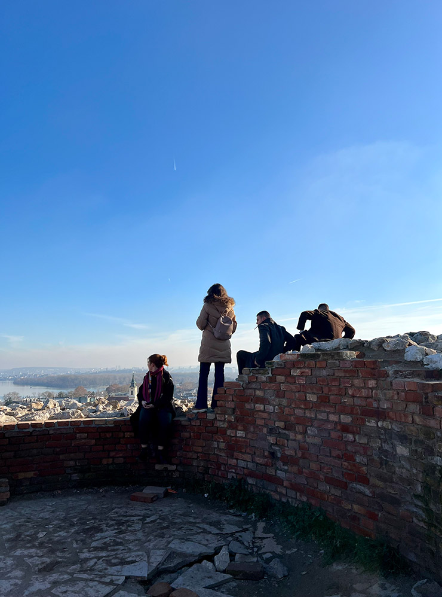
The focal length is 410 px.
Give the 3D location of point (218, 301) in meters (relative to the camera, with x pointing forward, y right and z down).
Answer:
(5.89, -0.04, 0.05)

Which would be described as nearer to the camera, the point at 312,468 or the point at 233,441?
the point at 312,468

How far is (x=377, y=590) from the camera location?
2844mm

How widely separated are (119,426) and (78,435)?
1.81 feet

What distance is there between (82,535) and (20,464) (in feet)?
5.82

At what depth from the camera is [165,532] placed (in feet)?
13.3

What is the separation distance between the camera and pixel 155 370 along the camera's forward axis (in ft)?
18.4

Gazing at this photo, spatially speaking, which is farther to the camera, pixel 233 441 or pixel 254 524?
pixel 233 441

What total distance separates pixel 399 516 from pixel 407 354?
1257 mm

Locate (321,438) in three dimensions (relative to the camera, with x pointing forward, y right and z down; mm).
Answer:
(3979, 973, 1348)

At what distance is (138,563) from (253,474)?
1.75 m

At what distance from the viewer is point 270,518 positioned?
14.3ft

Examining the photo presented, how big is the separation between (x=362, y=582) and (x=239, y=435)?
225cm

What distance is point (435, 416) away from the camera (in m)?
2.86

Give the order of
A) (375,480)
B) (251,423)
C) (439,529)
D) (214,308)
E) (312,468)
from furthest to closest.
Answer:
(214,308)
(251,423)
(312,468)
(375,480)
(439,529)

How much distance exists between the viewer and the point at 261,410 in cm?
479

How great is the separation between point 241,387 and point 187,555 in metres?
1.97

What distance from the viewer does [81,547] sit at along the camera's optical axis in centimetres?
378

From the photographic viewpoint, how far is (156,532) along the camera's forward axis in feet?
13.3

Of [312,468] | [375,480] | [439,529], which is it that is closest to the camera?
[439,529]

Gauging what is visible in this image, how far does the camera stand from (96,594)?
3.00m

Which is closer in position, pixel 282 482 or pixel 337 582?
pixel 337 582

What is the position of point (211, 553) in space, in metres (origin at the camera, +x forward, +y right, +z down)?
(3.64, -0.09, 2.25)
